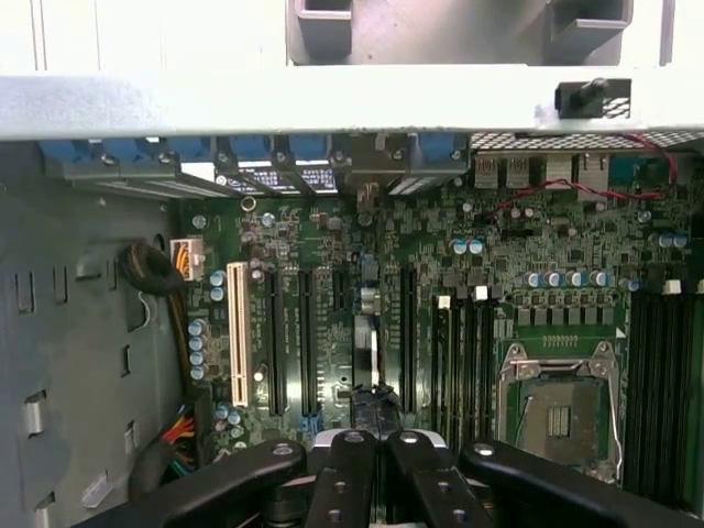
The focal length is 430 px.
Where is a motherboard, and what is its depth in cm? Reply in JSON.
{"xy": [524, 319], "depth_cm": 26.4}
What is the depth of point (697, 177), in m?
0.260
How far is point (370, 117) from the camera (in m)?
0.111
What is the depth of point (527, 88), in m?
0.110
